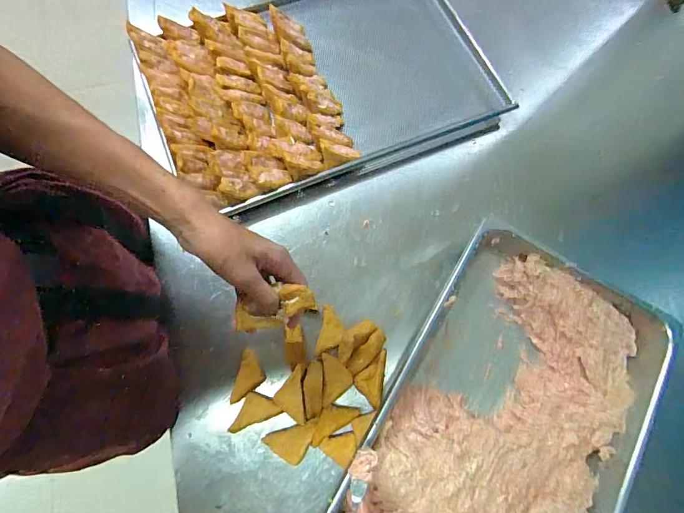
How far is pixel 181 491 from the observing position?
536 mm

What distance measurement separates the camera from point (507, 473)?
1.673 feet

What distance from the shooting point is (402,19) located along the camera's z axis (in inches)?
31.46

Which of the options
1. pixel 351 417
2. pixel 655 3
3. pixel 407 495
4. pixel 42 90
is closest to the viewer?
pixel 42 90

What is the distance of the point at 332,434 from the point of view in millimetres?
536

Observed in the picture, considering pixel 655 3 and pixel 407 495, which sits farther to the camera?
pixel 655 3

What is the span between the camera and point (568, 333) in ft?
1.868

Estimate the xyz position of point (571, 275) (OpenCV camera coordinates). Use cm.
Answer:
(35.1, 2.9, 57.4)

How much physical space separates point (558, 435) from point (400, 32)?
81.2 cm

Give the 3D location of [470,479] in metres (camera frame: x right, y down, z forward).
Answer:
(0.172, 0.299, 0.501)

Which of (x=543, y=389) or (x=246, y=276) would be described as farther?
(x=543, y=389)

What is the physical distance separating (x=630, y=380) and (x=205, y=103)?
0.826 m

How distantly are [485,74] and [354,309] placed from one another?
1.907ft

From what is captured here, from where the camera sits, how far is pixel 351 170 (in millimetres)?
674

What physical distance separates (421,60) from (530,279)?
21.73 inches

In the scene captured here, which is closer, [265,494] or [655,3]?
[265,494]

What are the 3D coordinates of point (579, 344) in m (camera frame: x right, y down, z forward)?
(0.358, 0.132, 0.564)

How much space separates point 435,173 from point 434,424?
429 mm

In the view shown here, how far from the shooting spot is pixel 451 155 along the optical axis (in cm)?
71.1

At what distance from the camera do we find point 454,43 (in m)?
0.794

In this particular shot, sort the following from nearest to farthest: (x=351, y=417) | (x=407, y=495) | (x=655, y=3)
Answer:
(x=407, y=495) < (x=351, y=417) < (x=655, y=3)

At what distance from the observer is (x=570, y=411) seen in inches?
21.36

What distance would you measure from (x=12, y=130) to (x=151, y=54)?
1.551 ft
